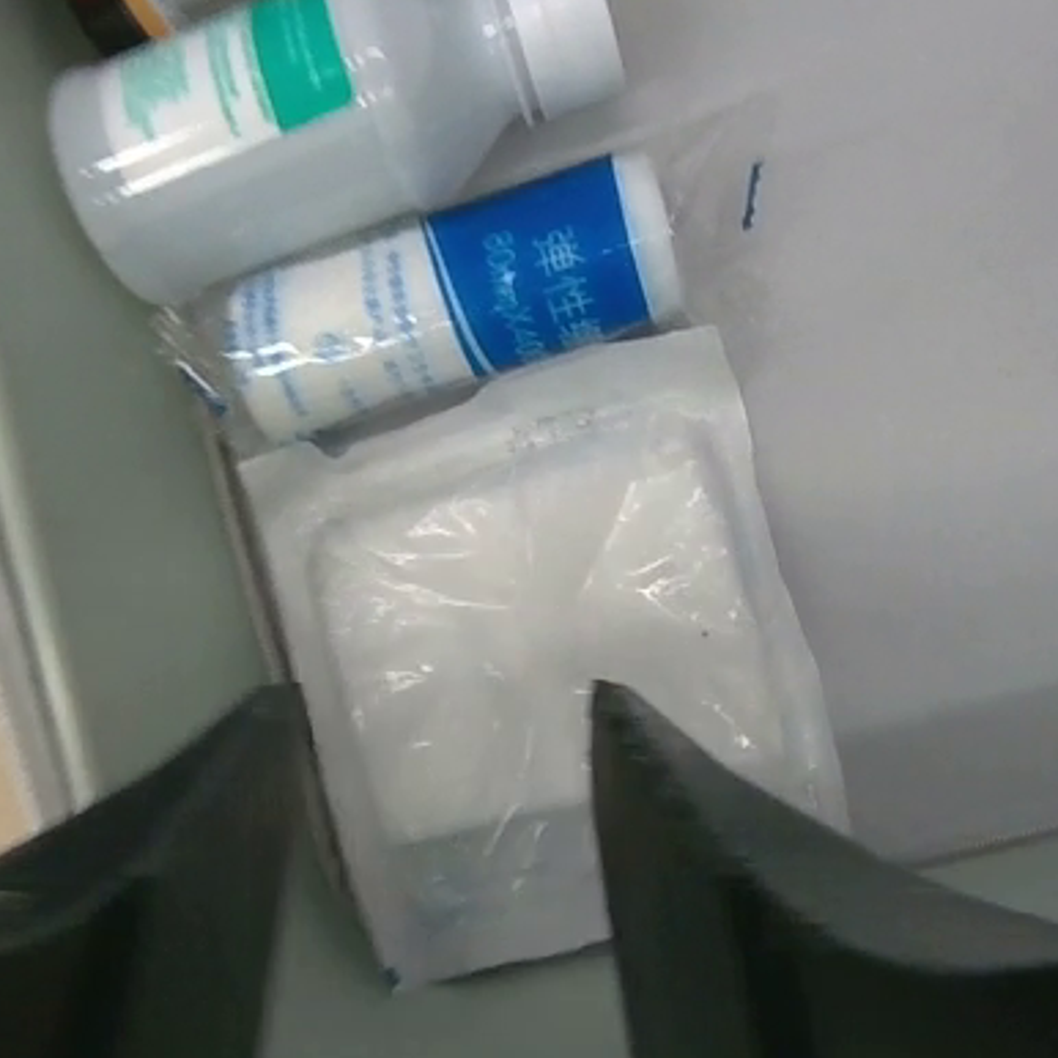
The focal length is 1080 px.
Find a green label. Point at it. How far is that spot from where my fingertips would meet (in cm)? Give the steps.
Where the fingertips would meet: at (439, 709), depth ≈ 14.9 cm
Green label: at (308, 83), depth ≈ 18.1 cm
Forward = object depth - fingertip depth = 18.1 - 14.9 = 3.2 cm
Right of the fingertips ≈ -2.2 cm
Down from the fingertips ≈ -10.2 cm
Distance = √(forward² + right² + down²) = √(3.2² + (-2.2)² + (-10.2)²) = 10.9 cm
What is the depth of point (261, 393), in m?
0.198
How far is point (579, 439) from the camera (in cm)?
20.0
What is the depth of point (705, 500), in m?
0.195
